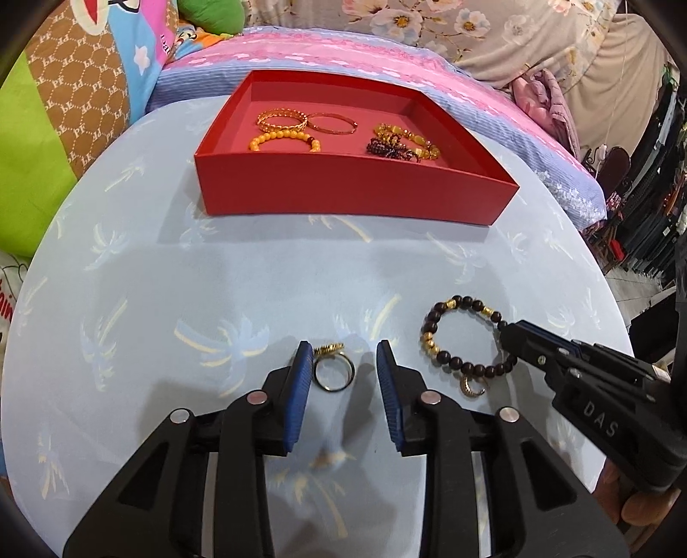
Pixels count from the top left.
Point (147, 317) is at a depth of 4.6 in.
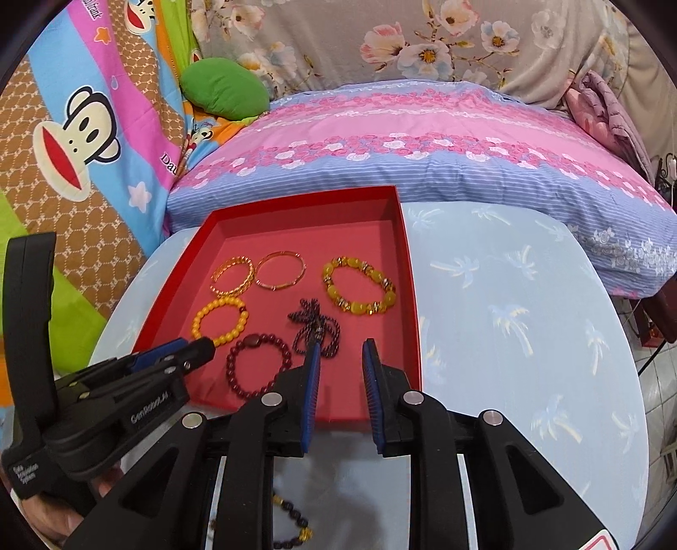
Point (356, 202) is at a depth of 11.5 in.
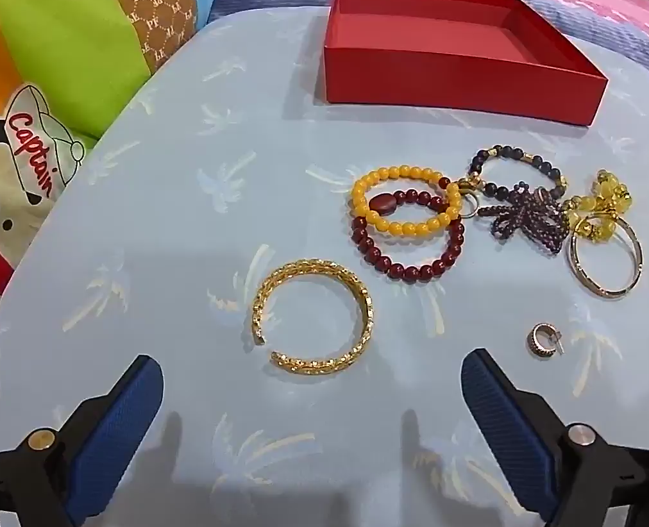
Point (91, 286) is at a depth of 7.8 in.
